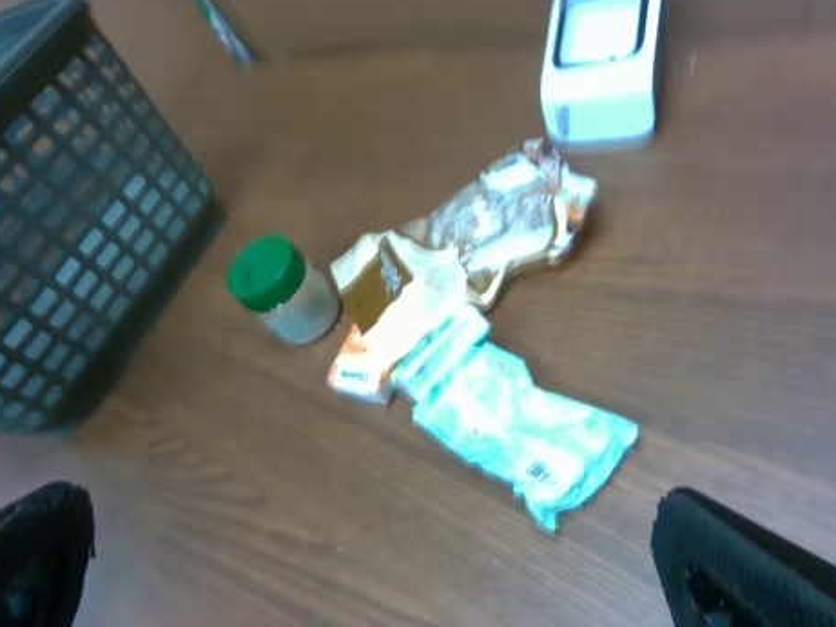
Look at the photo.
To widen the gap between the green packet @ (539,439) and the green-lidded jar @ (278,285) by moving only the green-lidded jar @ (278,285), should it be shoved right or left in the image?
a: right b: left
b: left

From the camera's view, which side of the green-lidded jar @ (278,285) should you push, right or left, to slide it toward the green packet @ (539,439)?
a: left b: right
a: left

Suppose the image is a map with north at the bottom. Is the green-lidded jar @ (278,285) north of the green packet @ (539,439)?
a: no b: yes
a: no

